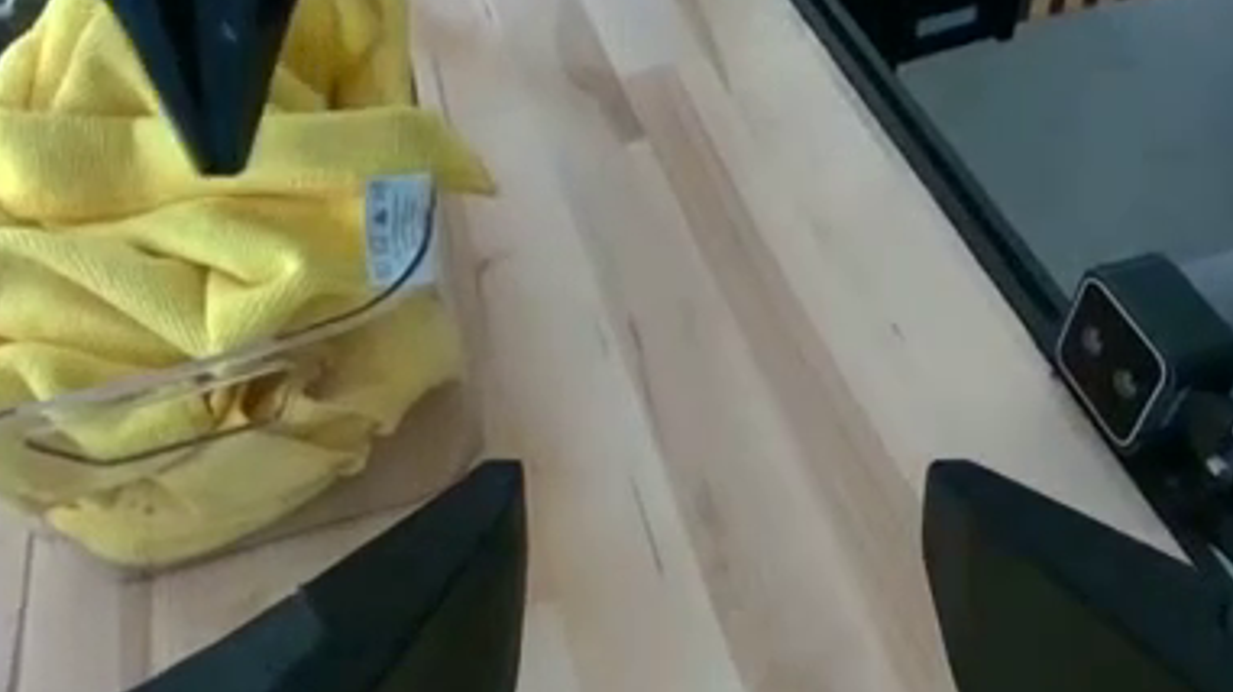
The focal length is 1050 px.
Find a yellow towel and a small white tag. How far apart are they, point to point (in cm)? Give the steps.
Yellow towel: pixel (101, 266), depth ≈ 29.8 cm
Small white tag: pixel (399, 195), depth ≈ 30.4 cm
Offset across the image ≈ 8.7 cm
Depth offset = 30.4 - 29.8 = 0.6 cm
Straight-line distance = sqrt(offset across the image^2 + depth offset^2) = sqrt(8.7^2 + 0.6^2) = 8.7 cm
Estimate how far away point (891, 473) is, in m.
0.35
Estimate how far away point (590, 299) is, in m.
0.41
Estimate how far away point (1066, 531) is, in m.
0.09
